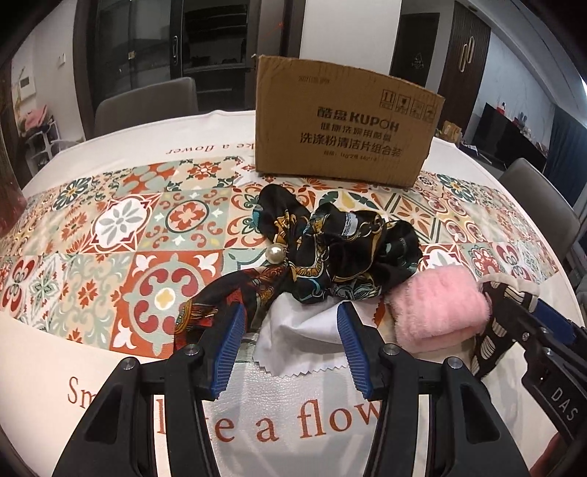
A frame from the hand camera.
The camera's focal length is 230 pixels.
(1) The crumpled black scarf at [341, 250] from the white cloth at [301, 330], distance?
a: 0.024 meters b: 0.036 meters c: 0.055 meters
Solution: c: 0.055 meters
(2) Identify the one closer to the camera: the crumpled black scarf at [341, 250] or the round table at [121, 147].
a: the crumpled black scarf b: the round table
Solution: a: the crumpled black scarf
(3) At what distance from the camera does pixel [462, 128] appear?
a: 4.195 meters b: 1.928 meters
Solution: b: 1.928 meters
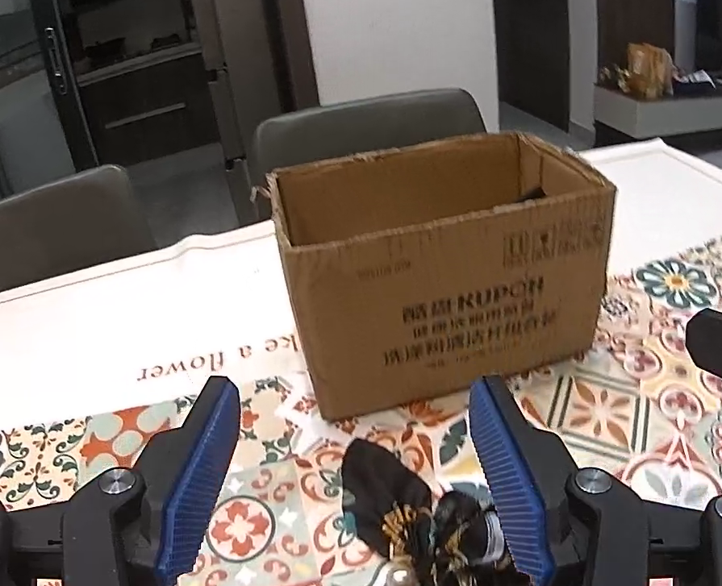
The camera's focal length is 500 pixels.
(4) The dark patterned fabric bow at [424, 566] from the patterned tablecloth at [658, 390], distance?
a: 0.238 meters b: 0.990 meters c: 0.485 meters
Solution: a: 0.238 meters
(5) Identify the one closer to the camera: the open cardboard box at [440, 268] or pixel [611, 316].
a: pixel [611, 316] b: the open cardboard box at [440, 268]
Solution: b: the open cardboard box at [440, 268]
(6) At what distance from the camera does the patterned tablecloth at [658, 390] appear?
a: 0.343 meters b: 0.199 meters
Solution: a: 0.343 meters
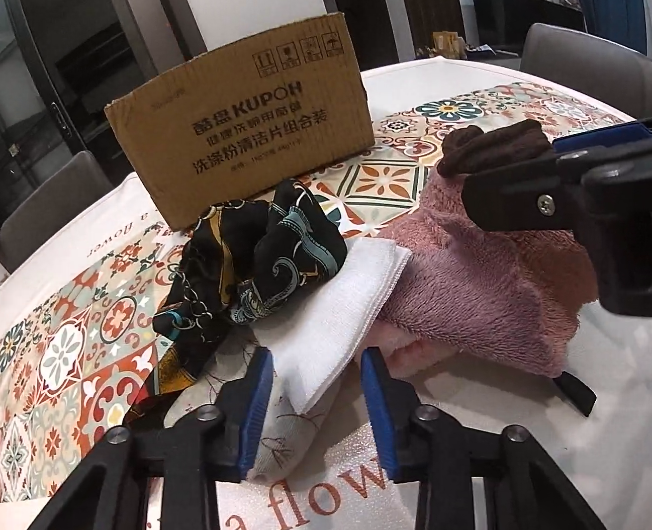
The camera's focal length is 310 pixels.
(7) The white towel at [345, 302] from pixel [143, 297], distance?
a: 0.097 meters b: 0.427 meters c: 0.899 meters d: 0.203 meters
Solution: d: 0.203 meters
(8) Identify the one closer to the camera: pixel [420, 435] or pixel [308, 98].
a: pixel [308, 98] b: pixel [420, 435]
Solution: b: pixel [420, 435]
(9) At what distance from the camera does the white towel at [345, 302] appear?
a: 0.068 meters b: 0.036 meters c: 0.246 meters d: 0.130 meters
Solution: d: 0.130 meters
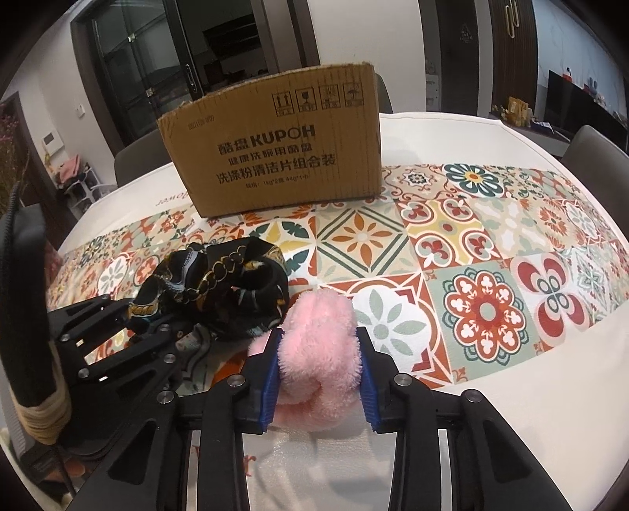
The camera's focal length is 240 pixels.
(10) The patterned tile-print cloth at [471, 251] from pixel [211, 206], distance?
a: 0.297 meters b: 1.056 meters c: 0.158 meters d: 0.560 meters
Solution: a: 0.297 meters
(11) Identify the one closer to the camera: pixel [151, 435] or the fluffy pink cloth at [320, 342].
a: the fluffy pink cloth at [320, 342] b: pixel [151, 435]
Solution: b: pixel [151, 435]
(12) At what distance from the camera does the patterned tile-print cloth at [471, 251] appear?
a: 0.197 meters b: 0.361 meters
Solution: a: 0.197 meters
